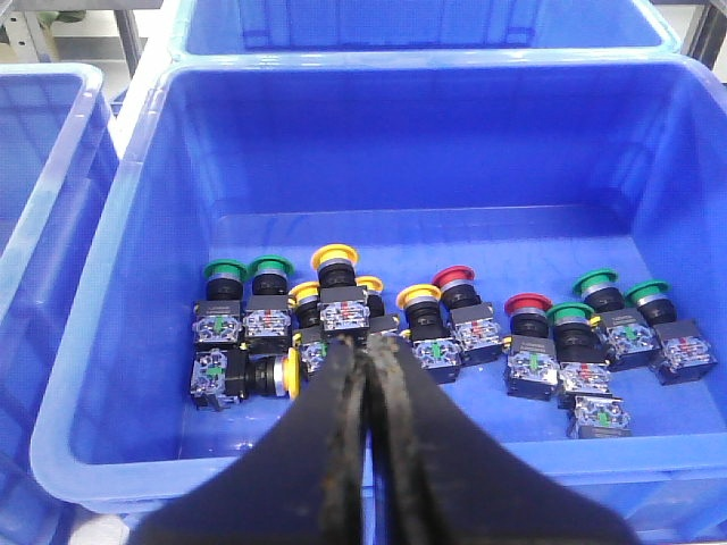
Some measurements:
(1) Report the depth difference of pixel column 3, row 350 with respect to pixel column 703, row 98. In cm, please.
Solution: -13.9
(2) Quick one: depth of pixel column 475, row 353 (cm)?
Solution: 42.8
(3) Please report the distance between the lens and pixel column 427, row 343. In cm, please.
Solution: 42.5
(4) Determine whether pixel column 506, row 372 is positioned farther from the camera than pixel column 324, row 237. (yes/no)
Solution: no
